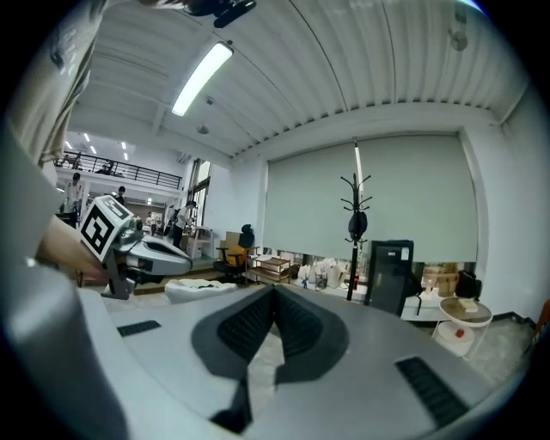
Guess how far pixel (161, 224) is from the lens. Answer in centimetres. Tell me briefly. The camera is separated from pixel (161, 224) by 622 cm.
Estimate how far from the lens pixel (235, 326) is. Answer in centimetres. Tell me briefly. The estimated depth of pixel (235, 326) from the camera is 6 cm.
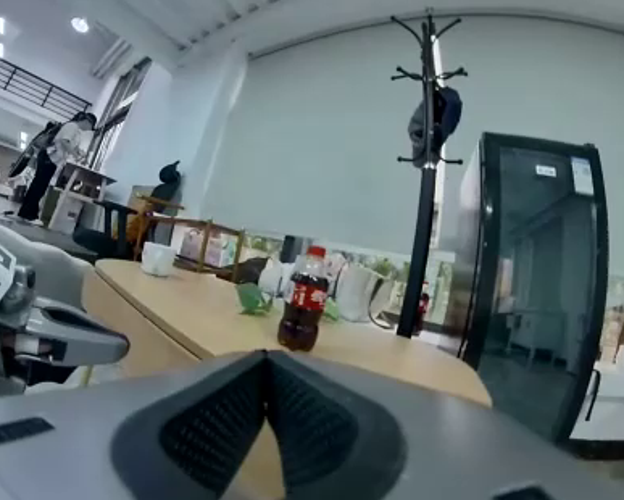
Guess how far pixel (308, 108) is from the lens. Answer in centimetres. Tell me briefly. The camera is separated from pixel (308, 108) by 163 cm.
Estimate how far from the lens pixel (232, 31) is. Answer in centimetres. Tell me briefly. The estimated depth of pixel (232, 31) from the camera is 180 cm.
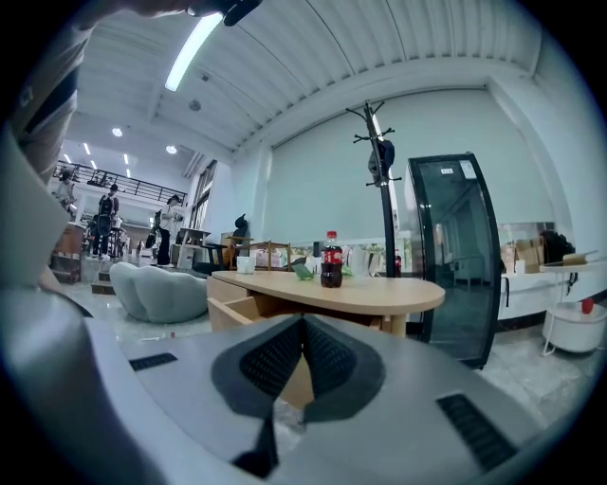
Guess how far pixel (190, 175) is from the lens. Answer in centimetres. Tell me briefly. The camera is separated from pixel (190, 175) by 608 cm.
Estimate how far from the lens pixel (192, 233) is. Answer in centimetres. Tell me briefly. The estimated depth of pixel (192, 233) from the camera is 229 cm.
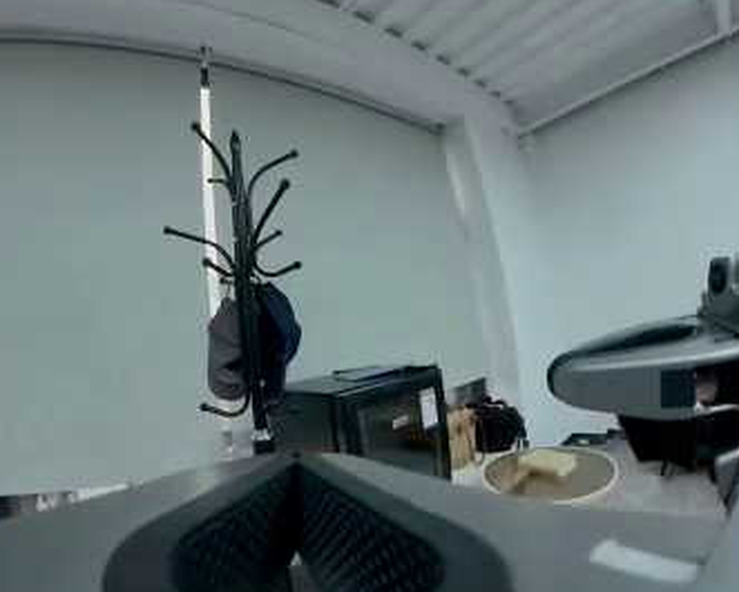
Guess how far pixel (132, 222) is from the lens. Answer in centimetres. Tell me briefly. The camera is separated from pixel (132, 222) by 101 cm.
Estimate how far from the lens pixel (61, 77) is. Answer in centimetres. Tell me briefly. The estimated depth of pixel (61, 77) from the camera is 85 cm.
